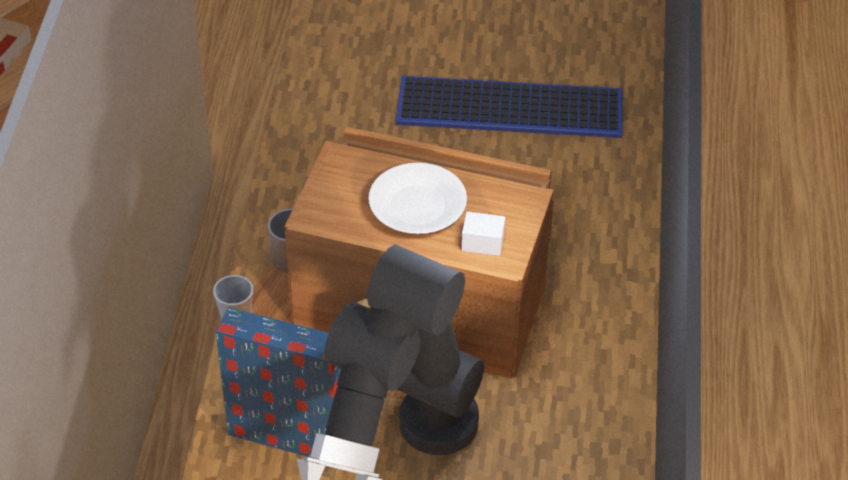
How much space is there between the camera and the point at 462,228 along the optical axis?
9.611ft

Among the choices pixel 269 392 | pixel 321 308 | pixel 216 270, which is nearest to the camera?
pixel 269 392

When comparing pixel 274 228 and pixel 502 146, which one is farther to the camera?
pixel 502 146

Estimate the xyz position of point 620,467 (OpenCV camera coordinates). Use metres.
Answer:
(0.319, 0.370, 2.914)

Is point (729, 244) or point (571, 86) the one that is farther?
point (729, 244)

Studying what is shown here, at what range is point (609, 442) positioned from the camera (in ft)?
9.672

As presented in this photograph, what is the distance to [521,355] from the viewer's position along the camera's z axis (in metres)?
3.060

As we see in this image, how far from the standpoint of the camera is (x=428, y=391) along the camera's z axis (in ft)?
9.299

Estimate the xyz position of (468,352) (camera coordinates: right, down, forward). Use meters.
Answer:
(0.075, 0.189, 3.019)

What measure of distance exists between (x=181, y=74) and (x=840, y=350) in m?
1.577

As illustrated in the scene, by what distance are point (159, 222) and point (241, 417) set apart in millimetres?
984

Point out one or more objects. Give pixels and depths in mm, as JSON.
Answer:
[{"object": "keyboard", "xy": [510, 106], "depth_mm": 3471}, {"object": "plate", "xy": [417, 198], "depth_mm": 2969}]

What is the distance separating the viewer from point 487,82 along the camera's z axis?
351.3 cm

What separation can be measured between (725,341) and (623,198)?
2.636 ft

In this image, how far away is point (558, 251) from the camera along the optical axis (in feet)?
10.611

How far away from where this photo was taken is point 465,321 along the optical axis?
2963 mm

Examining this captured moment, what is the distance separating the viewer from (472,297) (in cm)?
291.4

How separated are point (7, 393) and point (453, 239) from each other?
0.746 meters
